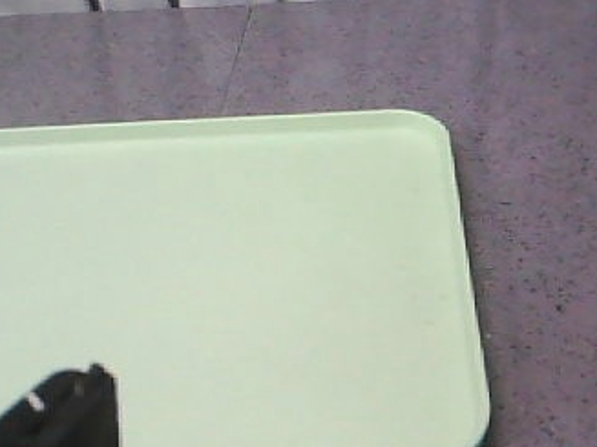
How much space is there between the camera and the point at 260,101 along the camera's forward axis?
59.4 centimetres

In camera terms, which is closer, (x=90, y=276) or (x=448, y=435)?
(x=448, y=435)

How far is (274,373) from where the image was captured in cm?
39.5

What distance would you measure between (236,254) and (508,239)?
139 mm

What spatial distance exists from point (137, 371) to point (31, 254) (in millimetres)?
109

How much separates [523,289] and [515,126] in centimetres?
14.9

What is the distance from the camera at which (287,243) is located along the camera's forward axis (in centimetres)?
46.5

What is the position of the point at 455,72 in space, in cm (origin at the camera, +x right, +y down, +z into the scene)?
(10.7, -10.3, 60.2)

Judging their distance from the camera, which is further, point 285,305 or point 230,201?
point 230,201

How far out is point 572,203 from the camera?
47.3 centimetres

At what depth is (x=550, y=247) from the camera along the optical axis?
0.446 metres

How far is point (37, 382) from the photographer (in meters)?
0.404

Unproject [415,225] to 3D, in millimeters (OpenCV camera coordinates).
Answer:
(61, 1, 465)

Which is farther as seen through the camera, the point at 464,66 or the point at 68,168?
the point at 464,66

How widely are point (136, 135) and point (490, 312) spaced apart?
254 mm

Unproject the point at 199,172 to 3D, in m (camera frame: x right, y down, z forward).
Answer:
(-0.057, -0.030, 0.523)

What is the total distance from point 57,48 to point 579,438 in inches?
19.47

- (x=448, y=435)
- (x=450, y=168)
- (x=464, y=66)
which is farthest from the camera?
(x=464, y=66)

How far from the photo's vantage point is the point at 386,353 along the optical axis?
0.396 metres

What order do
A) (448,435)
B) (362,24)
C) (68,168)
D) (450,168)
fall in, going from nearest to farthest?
(448,435)
(450,168)
(68,168)
(362,24)

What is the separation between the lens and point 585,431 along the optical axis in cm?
35.6

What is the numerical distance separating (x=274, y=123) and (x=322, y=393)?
0.215m

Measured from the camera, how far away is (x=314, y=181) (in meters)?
0.505
